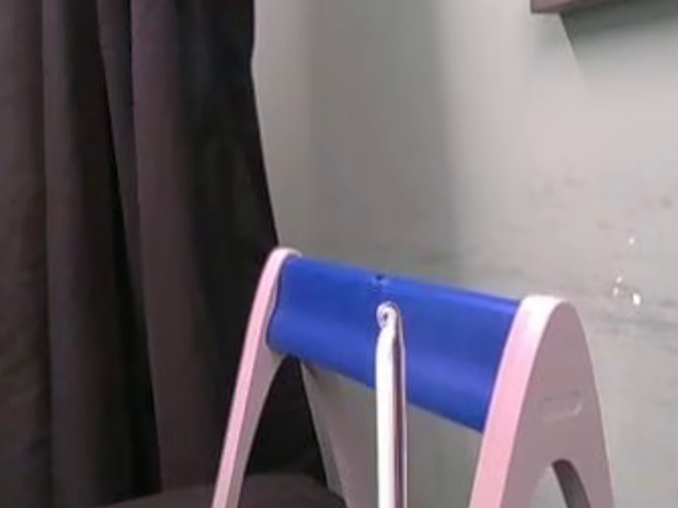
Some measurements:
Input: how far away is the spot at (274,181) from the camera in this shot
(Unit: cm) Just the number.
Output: 146.9
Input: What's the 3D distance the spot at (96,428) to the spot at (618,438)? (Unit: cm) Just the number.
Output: 70.0
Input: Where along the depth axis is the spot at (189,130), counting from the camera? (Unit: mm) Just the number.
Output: 1017
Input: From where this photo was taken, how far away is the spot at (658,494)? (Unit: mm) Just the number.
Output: 778
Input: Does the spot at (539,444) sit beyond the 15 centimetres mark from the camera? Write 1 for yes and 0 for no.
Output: 1
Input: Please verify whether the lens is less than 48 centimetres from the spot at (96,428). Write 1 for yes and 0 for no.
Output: 0
